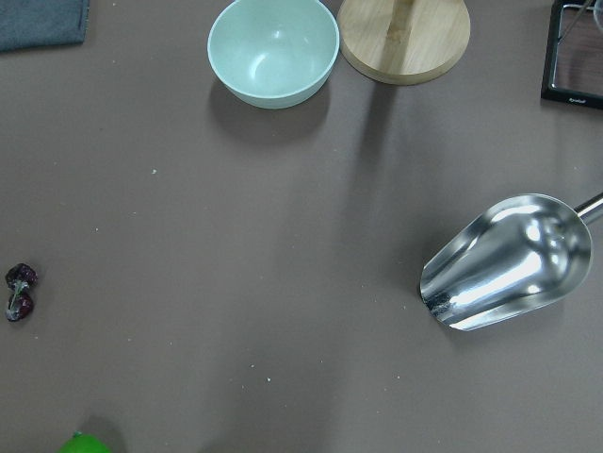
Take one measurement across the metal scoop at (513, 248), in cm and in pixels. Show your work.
Physical size ≈ 9.8 cm
Edge pixels: (498, 203), (533, 308)
Size in the image = √((533 − 498)² + (308 − 203)²) = 111 px
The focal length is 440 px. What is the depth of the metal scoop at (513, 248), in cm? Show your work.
Depth = focal length × physical size / size in the image = 440 × 9.8 / 111 = 38.8 cm
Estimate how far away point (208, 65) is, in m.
0.509
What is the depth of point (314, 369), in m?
0.402
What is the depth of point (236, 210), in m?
0.453
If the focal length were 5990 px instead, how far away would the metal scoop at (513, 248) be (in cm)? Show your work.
Depth = focal length × physical size / size in the image = 5990 × 9.8 / 111 = 528.8 cm
